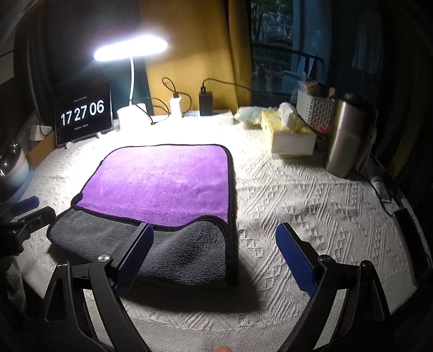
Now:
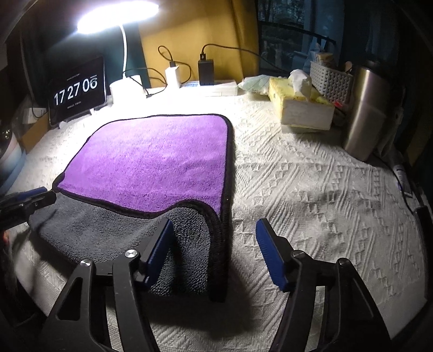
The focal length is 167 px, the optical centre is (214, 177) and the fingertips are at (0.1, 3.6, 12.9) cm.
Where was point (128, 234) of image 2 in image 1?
[157, 244]
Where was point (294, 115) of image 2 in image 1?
[282, 145]
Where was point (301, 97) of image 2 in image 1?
[287, 130]
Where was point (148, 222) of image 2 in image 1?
[173, 234]
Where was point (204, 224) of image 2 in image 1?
[219, 231]
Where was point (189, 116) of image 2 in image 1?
[194, 146]
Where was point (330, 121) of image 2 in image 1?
[313, 147]
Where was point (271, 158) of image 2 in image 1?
[264, 182]
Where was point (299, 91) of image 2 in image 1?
[286, 125]
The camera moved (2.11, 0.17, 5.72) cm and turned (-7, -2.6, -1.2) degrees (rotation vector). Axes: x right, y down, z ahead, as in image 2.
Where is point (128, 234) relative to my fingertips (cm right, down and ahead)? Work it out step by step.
Same point in image 1: (157, 244)
Lens distortion: too large to triangulate
Estimated depth ≈ 14.0 cm
Right of the camera ≈ -8.4 cm
Down from the camera ≈ 5.6 cm
From the fingertips = (right, down, depth) - fingertips = (-8.4, 5.6, 14.0) - (0.1, 3.6, 12.9) = (-8.5, 2.0, 1.1) cm
If I closed now, would that point be between the fingertips? no
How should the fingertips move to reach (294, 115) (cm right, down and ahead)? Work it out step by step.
Same point in image 1: (282, 145)
Lens distortion: too large to triangulate
Estimated depth ≈ 22.9 cm
Right of the camera ≈ 12.6 cm
Down from the camera ≈ -9.7 cm
From the fingertips = (right, down, depth) - fingertips = (12.6, -9.7, 22.9) - (0.1, 3.6, 12.9) = (12.5, -13.3, 10.0) cm
If I closed now, would that point be between the fingertips? no
